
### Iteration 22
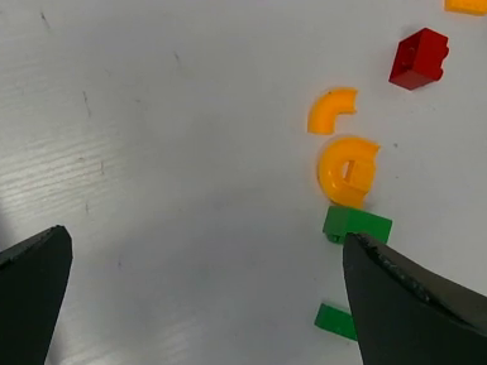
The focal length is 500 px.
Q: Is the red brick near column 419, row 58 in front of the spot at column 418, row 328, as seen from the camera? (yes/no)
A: No
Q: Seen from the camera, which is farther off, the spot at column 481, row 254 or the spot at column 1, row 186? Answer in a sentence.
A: I think the spot at column 481, row 254.

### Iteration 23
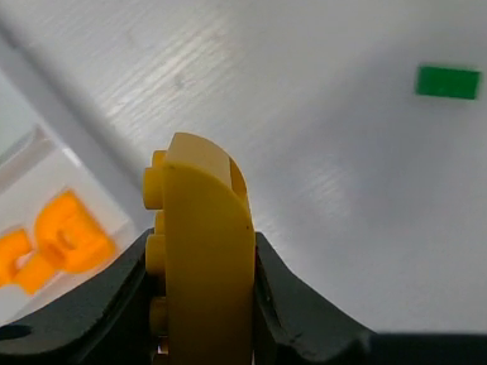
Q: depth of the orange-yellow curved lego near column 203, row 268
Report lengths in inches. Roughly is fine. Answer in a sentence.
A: It's roughly 4 inches from the lens.

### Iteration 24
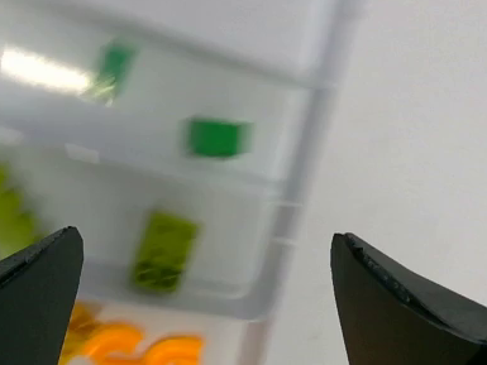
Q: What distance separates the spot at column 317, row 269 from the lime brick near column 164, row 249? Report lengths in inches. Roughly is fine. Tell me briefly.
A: roughly 5 inches

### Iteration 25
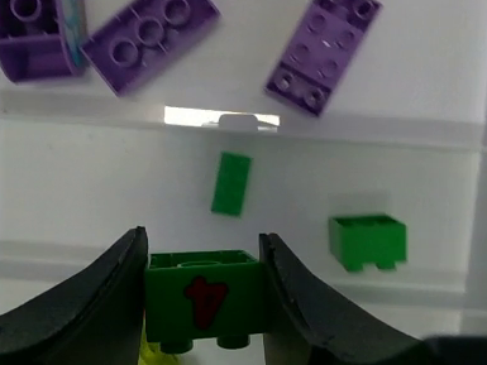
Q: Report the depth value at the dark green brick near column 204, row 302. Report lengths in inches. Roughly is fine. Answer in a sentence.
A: I'd estimate 5 inches.

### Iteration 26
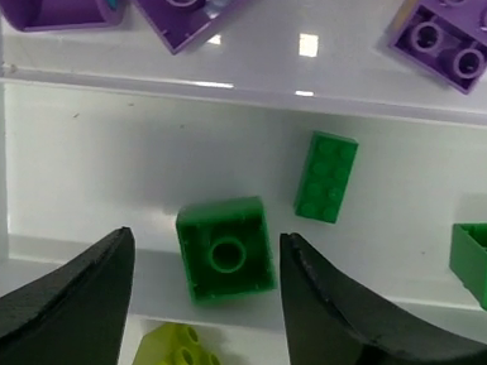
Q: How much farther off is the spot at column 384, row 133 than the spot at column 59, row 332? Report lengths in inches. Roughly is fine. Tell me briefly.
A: by 4 inches

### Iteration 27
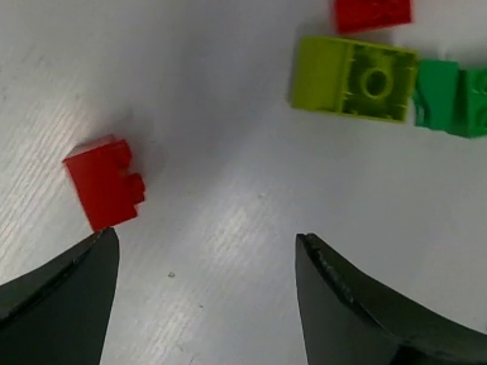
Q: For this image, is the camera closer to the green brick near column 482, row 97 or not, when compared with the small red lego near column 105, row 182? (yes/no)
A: No
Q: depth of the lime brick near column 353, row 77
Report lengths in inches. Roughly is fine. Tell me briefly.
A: Roughly 8 inches from the viewpoint.
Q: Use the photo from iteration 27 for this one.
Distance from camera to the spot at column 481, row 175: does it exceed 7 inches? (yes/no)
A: Yes
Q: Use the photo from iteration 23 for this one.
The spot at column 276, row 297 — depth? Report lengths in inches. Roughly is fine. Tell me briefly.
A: 4 inches.
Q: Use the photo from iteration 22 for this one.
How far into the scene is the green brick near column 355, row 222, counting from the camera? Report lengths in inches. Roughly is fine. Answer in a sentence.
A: Its depth is about 12 inches.
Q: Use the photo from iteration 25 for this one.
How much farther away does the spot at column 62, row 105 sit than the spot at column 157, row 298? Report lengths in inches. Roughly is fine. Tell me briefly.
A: Roughly 5 inches.
